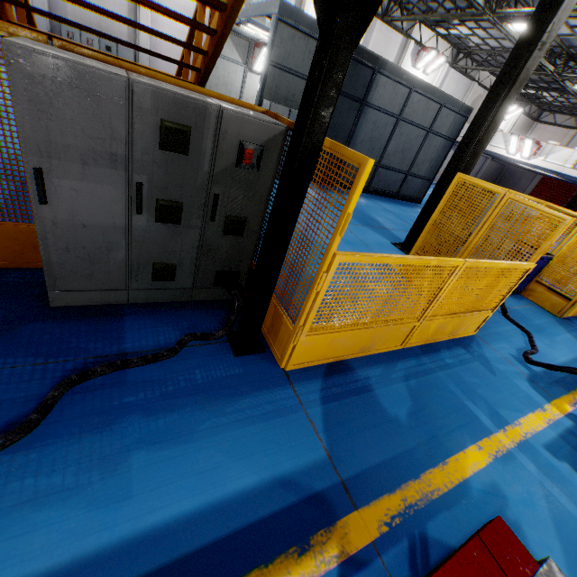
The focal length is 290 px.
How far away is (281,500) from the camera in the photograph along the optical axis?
2160mm

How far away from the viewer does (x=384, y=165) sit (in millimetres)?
12891

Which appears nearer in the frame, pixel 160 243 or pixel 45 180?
pixel 45 180

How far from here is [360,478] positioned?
2475mm

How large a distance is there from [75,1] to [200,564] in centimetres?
501

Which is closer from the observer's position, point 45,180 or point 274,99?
point 45,180

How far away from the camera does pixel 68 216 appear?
252cm

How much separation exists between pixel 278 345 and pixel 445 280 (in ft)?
7.26

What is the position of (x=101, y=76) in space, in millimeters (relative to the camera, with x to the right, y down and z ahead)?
(-1349, -1531, 2080)

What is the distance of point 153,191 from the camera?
269 cm

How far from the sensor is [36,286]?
3.12 m

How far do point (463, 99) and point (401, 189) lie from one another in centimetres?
1734

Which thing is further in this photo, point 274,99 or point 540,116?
point 540,116

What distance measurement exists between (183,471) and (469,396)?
3.56 meters

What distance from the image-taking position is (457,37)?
64.7ft

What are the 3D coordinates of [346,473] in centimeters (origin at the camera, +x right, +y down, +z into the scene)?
(50, 159, 247)

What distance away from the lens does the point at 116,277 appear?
9.97 feet

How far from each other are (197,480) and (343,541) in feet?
3.71

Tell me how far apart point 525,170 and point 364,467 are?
3983 cm

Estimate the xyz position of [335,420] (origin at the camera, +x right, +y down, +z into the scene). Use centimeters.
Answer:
(47, 131, 287)

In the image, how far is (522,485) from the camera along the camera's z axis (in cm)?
290

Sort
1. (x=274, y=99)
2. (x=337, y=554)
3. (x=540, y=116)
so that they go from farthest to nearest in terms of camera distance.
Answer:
1. (x=540, y=116)
2. (x=274, y=99)
3. (x=337, y=554)

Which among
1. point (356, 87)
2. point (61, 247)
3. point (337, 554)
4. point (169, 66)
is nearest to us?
point (337, 554)
